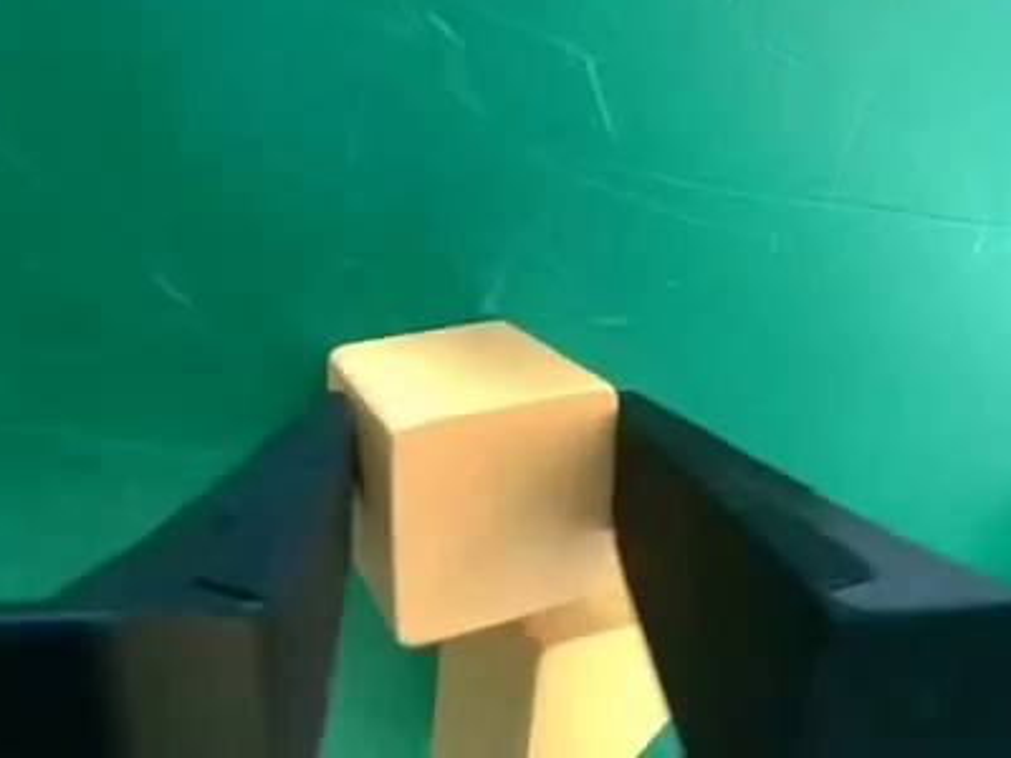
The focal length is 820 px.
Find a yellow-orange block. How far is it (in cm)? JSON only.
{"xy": [484, 544], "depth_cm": 9.7}
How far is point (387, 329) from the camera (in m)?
0.122
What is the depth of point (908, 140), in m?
0.150
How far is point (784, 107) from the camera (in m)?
0.139
